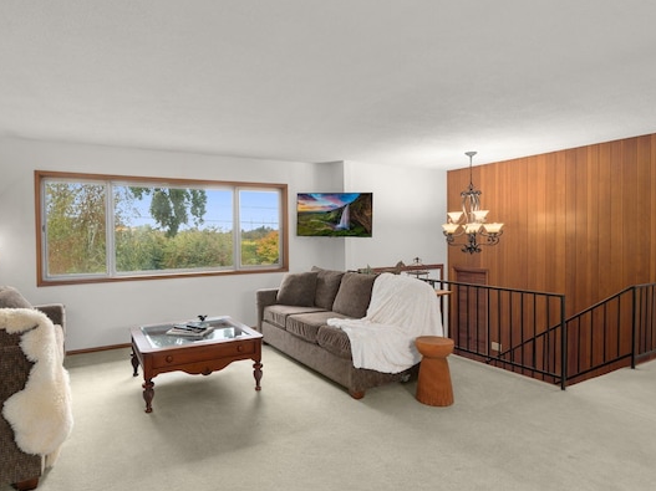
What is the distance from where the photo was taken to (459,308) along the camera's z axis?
6964mm

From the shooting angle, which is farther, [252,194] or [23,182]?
[252,194]

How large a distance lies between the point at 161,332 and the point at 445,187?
17.0ft

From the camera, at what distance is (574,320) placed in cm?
557

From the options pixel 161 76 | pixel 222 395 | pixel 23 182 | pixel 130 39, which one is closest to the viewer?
pixel 130 39

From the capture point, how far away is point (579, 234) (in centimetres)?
550

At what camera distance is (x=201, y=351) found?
3276mm

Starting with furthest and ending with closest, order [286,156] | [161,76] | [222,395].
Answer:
1. [286,156]
2. [222,395]
3. [161,76]

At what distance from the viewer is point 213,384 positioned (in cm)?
370

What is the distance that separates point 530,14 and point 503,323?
5006mm

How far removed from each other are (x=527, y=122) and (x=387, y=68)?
6.78ft

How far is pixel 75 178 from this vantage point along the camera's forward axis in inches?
183

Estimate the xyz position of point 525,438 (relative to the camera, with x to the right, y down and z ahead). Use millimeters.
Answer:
(1267, 1241, 2830)

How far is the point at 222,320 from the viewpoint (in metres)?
4.24

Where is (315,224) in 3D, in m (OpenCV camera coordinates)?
(-0.18, -0.30, 5.96)

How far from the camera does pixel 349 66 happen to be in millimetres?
2729

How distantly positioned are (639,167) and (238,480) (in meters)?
5.22

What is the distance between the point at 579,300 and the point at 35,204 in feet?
21.3

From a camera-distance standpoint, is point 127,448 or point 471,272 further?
point 471,272

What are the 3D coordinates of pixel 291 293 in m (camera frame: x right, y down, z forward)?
(-0.44, 0.57, 5.01)

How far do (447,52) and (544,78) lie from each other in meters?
0.92

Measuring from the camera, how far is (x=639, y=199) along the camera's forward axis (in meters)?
4.96

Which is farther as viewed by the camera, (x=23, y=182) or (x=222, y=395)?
(x=23, y=182)
